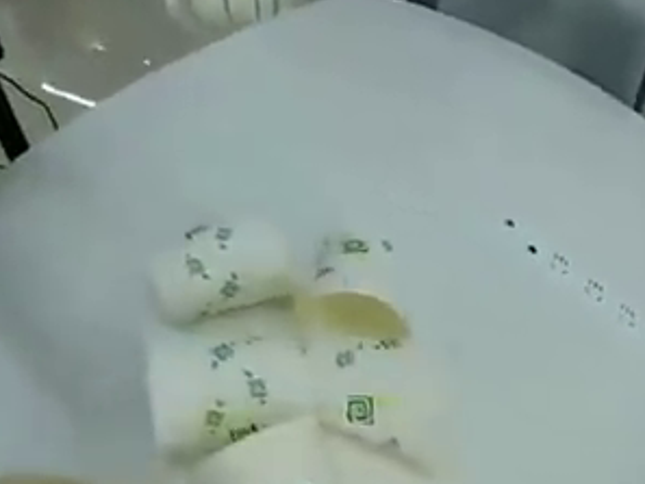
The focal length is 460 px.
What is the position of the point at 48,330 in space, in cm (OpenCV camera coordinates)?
(-20.4, 6.1, 29.3)

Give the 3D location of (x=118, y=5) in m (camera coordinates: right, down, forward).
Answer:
(-1.348, -1.836, 2.820)

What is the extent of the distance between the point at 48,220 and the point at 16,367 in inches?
6.18

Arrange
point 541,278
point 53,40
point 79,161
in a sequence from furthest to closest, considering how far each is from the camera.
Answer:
point 53,40 > point 79,161 > point 541,278

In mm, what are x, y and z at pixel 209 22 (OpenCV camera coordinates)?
(-591, -1351, 2478)

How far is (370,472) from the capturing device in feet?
0.83

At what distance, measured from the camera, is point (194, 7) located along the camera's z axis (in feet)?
8.85

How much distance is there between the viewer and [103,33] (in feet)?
7.97

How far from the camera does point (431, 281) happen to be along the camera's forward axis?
0.36 metres

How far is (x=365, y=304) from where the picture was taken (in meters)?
0.26

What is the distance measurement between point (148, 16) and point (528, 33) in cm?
257.5

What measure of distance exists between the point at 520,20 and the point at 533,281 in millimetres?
682

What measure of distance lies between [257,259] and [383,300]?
83 millimetres

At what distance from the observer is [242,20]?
8.220 feet

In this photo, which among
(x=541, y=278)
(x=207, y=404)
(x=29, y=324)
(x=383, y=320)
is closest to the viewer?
(x=207, y=404)

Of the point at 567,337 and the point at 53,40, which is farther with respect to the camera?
the point at 53,40

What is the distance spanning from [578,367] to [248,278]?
0.27 meters

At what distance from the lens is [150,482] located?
0.755 ft

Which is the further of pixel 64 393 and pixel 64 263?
pixel 64 263

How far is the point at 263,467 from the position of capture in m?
0.19

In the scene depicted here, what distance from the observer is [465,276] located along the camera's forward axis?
1.210ft

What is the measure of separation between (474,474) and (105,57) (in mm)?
2563

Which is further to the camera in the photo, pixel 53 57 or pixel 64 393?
pixel 53 57
